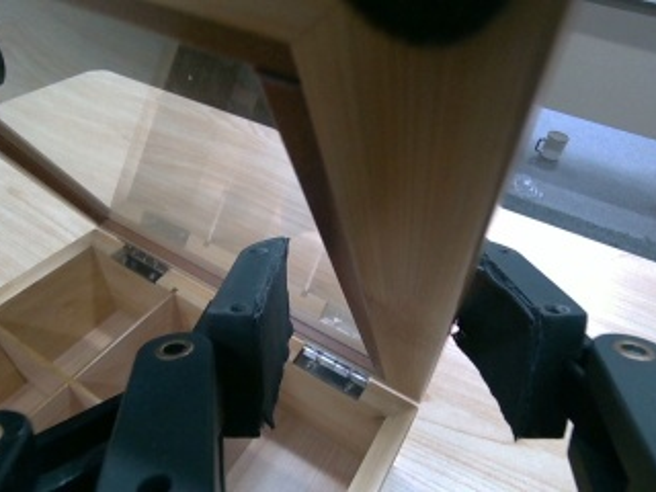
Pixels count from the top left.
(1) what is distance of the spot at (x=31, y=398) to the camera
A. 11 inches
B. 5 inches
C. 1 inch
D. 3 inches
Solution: A
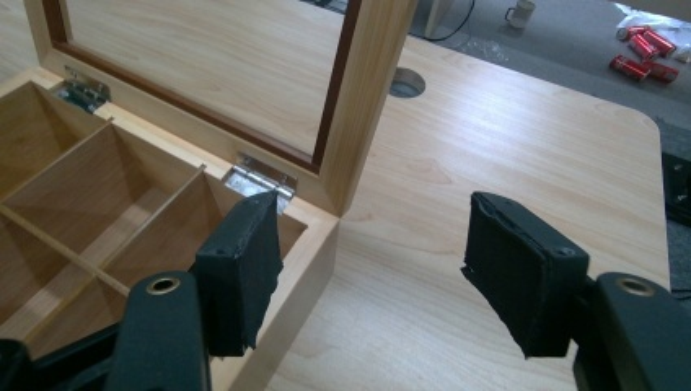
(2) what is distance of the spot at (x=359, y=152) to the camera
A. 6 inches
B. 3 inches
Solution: A
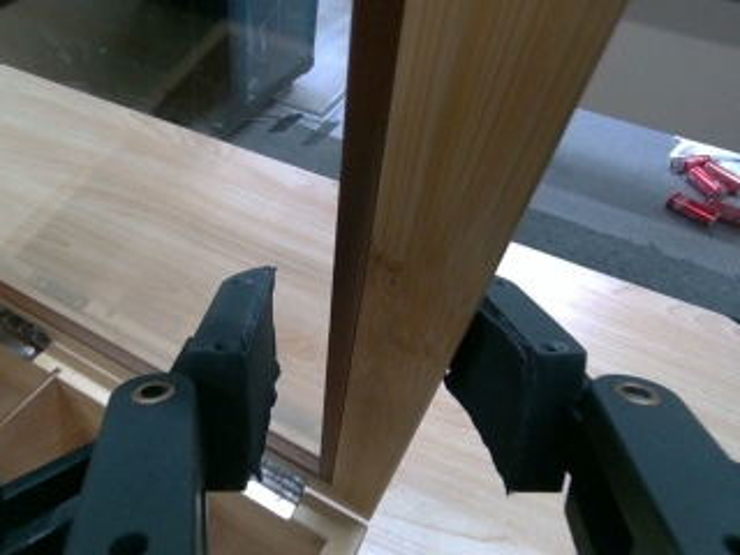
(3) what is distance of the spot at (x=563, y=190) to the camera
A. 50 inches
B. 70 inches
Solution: B
